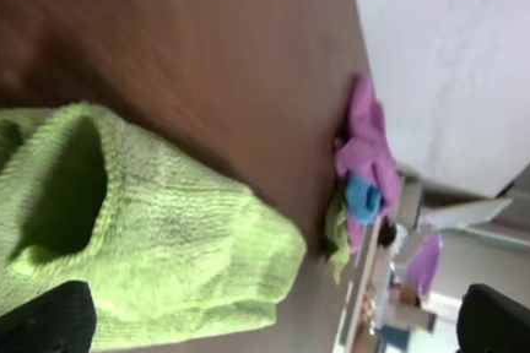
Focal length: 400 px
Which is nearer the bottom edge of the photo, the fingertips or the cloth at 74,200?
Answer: the fingertips
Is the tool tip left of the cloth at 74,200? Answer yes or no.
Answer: no
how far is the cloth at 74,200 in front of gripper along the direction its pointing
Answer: about 5.9 centimeters
